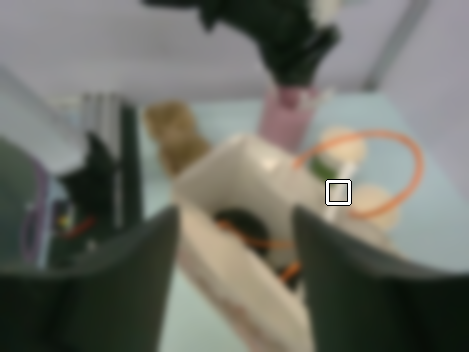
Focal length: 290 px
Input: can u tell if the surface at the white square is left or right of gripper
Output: right
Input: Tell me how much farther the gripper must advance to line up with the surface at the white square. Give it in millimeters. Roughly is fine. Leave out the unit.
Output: 87
